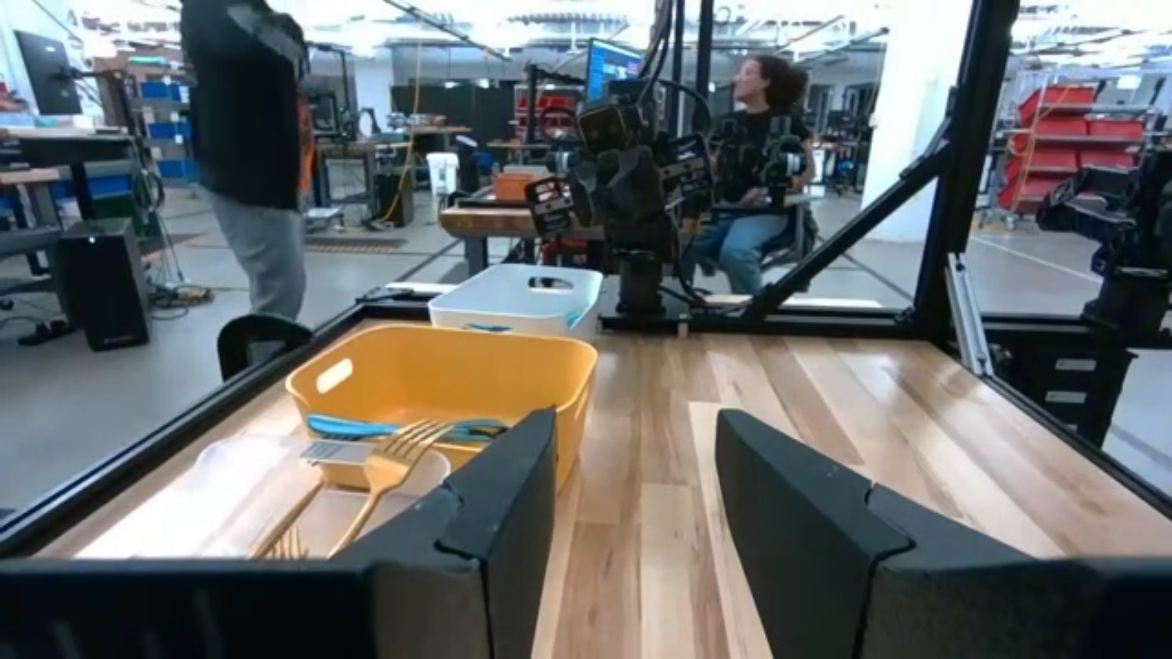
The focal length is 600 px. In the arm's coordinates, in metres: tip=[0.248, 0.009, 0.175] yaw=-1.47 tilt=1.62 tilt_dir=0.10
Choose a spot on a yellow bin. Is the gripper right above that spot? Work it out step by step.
Yellow bin: pixel (405, 374)
Where the gripper would land: below the picture
Offset right in the picture ~ -0.173 m
Offset up in the picture ~ 0.388 m
Picture right, in the arm's axes = (cos(yaw), sin(yaw)) = (cos(-1.47), sin(-1.47)) = (0.101, -0.995)
Picture up, in the arm's axes = (-sin(yaw), cos(yaw)) = (0.995, 0.101)
Move = offset right * picture right + offset up * picture up = -0.173 * (0.101, -0.995) + 0.388 * (0.995, 0.101) = (0.369, 0.211) m
Target = tip + move = (0.248, 0.009) + (0.369, 0.211) = (0.617, 0.220) m
Distance to move = sqrt(0.369**2 + 0.211**2) = 0.425 m
Lined up (within 0.02 m)? 0.425 >= 0.02, so no
